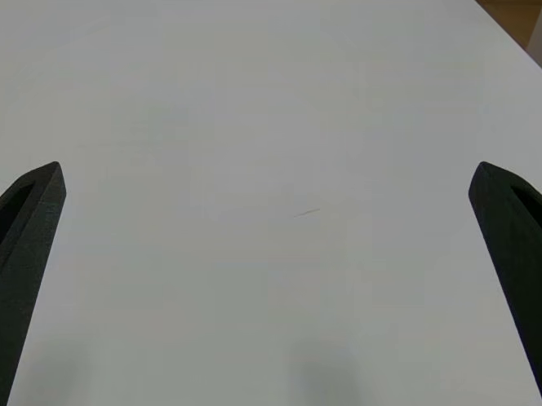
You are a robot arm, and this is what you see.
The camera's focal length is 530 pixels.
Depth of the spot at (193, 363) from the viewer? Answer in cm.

22.6 centimeters

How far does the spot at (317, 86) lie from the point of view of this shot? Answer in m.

0.421 meters

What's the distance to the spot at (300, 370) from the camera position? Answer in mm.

229 millimeters

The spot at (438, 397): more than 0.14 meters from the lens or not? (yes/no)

yes

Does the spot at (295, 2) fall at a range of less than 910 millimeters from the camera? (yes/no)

yes

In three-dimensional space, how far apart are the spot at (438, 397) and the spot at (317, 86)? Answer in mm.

262 millimeters

